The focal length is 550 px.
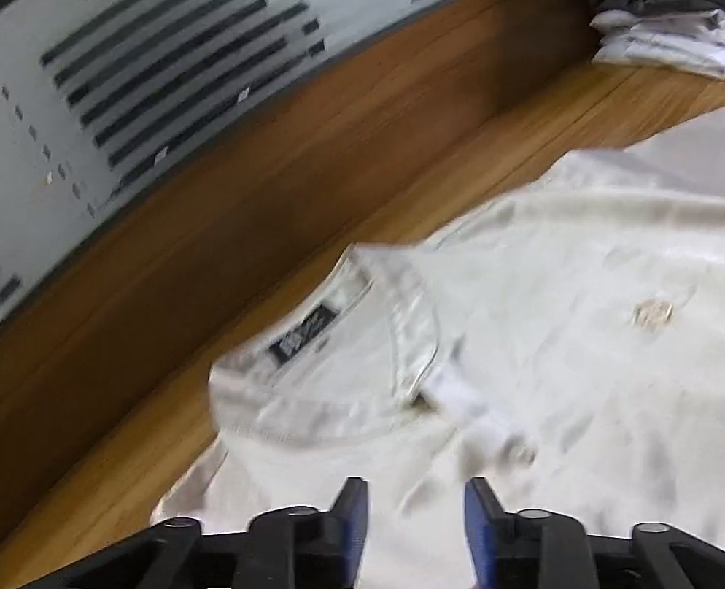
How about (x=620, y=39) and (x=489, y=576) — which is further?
(x=620, y=39)

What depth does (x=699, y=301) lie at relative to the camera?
21.7cm

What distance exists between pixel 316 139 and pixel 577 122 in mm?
203

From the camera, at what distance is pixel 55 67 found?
0.296 meters

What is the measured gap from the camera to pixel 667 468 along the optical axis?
6.62 inches

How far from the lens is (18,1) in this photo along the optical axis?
0.265 meters

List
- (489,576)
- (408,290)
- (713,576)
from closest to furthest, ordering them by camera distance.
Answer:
(713,576), (489,576), (408,290)

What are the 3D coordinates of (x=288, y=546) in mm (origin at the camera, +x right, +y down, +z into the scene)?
(-13, 40, 81)

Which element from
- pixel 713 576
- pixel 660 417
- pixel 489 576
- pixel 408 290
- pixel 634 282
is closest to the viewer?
pixel 713 576

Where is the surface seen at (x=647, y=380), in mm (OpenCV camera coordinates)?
(117, 33, 201)

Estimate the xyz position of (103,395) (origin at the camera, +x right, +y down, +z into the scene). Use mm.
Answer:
(-192, 68, 366)

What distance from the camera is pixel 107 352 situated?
362mm

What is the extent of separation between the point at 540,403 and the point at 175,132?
0.289 meters

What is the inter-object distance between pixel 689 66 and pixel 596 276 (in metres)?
0.280

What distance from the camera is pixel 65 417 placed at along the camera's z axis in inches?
13.92

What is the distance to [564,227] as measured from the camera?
0.302m

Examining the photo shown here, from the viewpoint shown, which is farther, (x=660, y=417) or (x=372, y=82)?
(x=372, y=82)

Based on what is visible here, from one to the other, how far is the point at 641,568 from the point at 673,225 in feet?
0.807

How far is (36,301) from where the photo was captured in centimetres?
32.9

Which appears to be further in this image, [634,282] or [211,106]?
[211,106]

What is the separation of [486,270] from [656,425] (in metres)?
0.139

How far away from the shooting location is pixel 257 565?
75 mm

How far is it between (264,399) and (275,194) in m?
0.171
